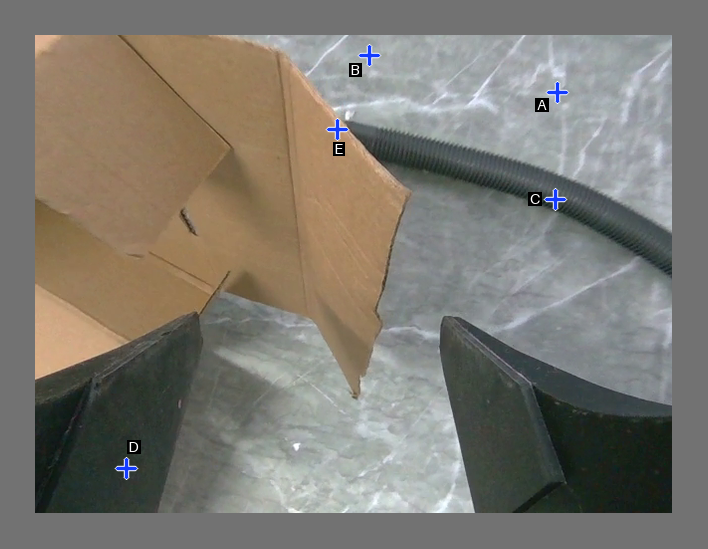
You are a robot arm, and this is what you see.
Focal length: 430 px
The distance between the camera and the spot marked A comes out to thirty-five centimetres.
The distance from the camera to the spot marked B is thirty-six centimetres.
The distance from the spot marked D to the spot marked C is thirty-one centimetres.
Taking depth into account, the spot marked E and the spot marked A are thirty-one centimetres apart.
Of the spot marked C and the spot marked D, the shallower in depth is the spot marked D.
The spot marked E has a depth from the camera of eleven centimetres.
